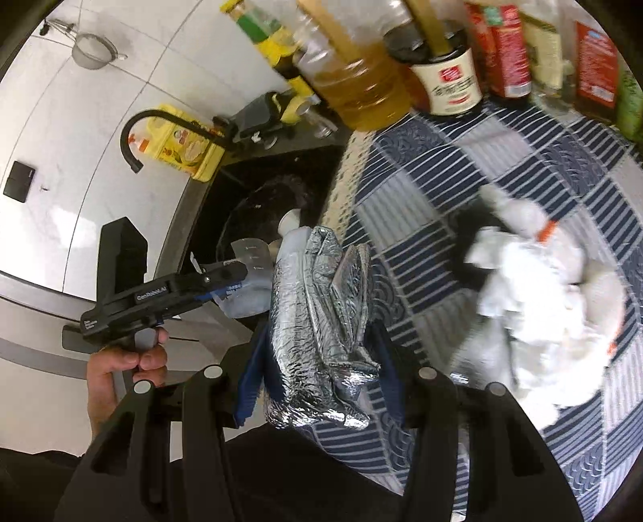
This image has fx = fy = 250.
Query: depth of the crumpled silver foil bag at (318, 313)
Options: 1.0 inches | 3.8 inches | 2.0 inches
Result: 3.8 inches
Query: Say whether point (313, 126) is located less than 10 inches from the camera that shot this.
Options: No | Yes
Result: No
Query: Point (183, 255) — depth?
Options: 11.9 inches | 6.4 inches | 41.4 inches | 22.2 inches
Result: 22.2 inches
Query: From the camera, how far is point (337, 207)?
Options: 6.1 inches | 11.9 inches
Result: 11.9 inches
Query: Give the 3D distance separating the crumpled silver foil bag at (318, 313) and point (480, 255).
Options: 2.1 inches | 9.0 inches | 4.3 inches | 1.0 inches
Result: 4.3 inches
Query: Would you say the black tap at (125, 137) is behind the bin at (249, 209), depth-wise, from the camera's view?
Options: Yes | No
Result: No
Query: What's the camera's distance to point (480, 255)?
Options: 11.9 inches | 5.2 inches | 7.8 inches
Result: 5.2 inches
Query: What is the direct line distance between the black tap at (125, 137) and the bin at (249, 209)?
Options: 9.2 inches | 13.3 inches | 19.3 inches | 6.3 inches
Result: 13.3 inches
